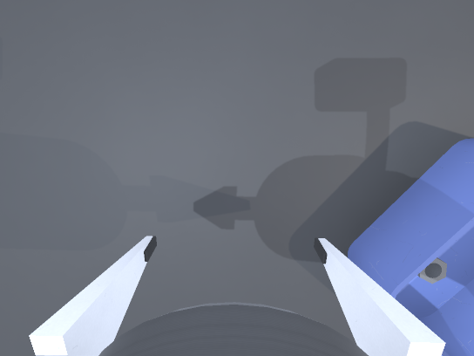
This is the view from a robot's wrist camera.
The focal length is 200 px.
Input: Am I to the right of the nut, meaning I should slide left?
(a) Yes (b) No
Output: (b)
Input: Am I to the right of the tray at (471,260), meaning I should slide left?
(a) No (b) Yes
Output: (a)
Input: Am I to the right of pixel (130,51), meaning I should slide left?
(a) No (b) Yes
Output: (b)
Input: Am I to the right of pixel (219,162), meaning I should slide left?
(a) Yes (b) No
Output: (a)
